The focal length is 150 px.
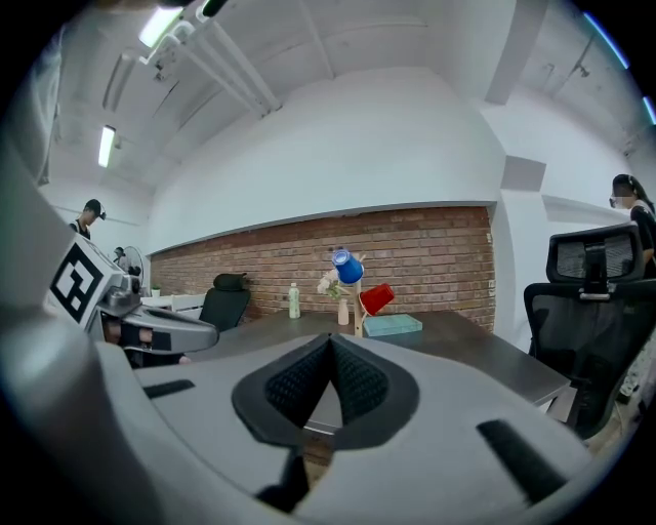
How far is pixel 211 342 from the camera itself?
12.0 centimetres

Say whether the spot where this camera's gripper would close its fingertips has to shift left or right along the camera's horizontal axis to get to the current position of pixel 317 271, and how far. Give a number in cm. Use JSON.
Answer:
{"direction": "left", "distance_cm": 7.2}

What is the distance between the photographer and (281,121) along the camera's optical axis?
4.008 feet

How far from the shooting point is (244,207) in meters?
1.23

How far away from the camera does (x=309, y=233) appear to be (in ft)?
3.80

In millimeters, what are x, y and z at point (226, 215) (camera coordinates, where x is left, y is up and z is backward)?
(992, 407, -1313)

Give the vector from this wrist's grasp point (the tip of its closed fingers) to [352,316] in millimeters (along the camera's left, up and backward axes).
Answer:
(-157, -314, -816)

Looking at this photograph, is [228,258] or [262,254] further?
[228,258]

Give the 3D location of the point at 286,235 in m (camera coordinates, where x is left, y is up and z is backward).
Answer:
(0.339, 0.183, -1.222)

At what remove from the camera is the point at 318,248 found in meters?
1.12

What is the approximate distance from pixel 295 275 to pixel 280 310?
1.049ft

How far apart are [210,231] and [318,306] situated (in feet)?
4.45

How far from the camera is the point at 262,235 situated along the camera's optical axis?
4.266 ft

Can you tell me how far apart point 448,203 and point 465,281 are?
19.89 inches

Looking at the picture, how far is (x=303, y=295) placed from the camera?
3.691 feet

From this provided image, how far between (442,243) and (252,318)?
63.31 inches

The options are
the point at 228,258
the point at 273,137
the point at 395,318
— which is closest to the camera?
the point at 395,318

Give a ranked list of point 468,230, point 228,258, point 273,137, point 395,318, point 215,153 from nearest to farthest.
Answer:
1. point 395,318
2. point 468,230
3. point 273,137
4. point 228,258
5. point 215,153

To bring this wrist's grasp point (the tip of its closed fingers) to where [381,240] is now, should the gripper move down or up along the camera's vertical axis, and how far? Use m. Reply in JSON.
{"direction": "up", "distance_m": 0.168}

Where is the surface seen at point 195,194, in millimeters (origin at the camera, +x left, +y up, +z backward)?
(1791, 856, -1612)

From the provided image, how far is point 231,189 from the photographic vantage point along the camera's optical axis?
1330 mm

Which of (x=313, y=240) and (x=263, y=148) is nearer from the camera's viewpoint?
(x=313, y=240)

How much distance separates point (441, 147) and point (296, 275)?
1382mm

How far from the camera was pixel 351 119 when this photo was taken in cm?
98.2

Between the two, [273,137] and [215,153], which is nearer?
[273,137]

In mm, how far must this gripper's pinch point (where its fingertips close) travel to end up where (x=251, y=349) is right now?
572

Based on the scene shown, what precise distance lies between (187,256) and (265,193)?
1.71 metres
